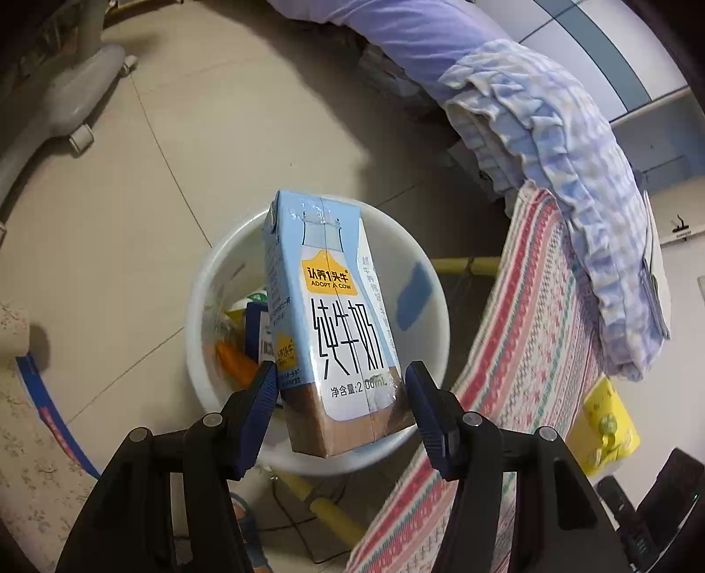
- camera-to-spot at x=430, y=153 distance (mm): 730
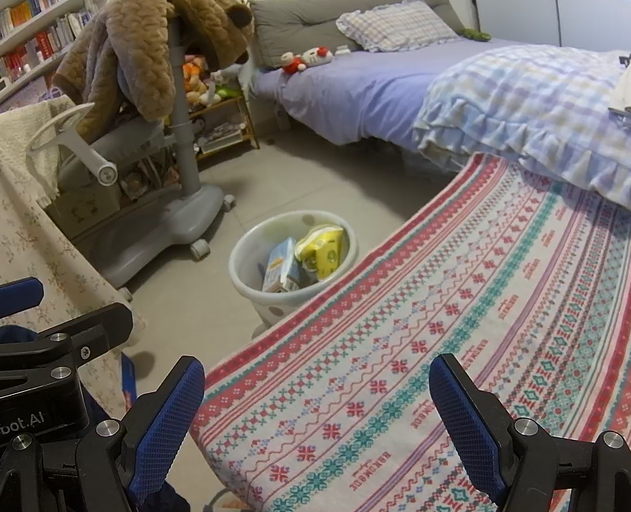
- camera-to-spot at x=161, y=457 distance (mm): 60
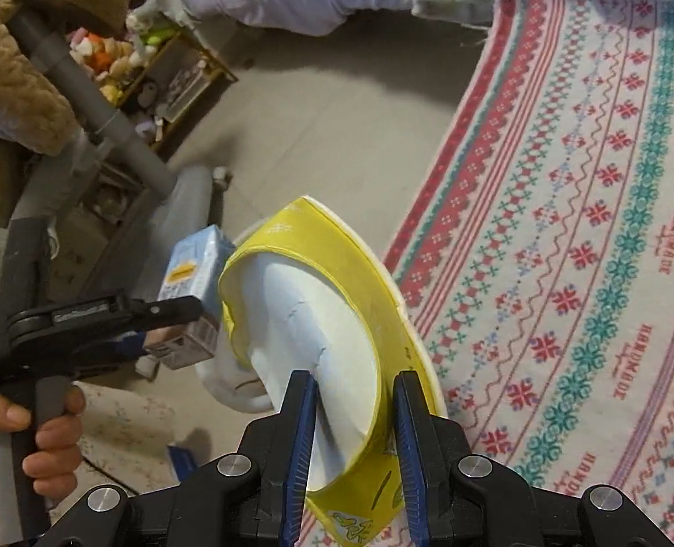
- camera-to-spot at x=180, y=227 distance (mm): 1025
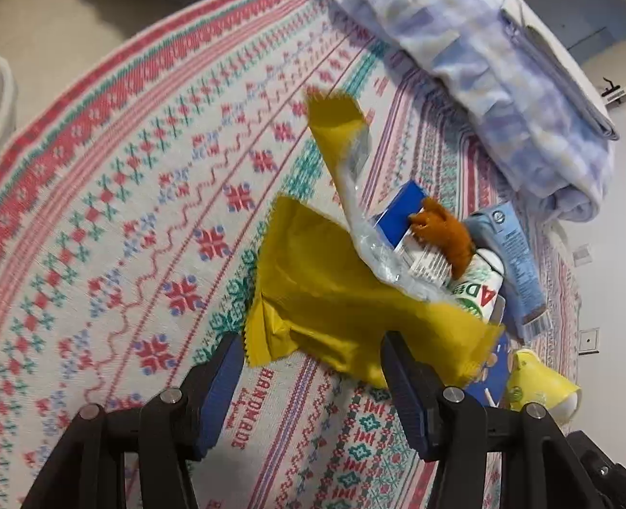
- camera-to-spot at x=203, y=22 distance (mm): 177
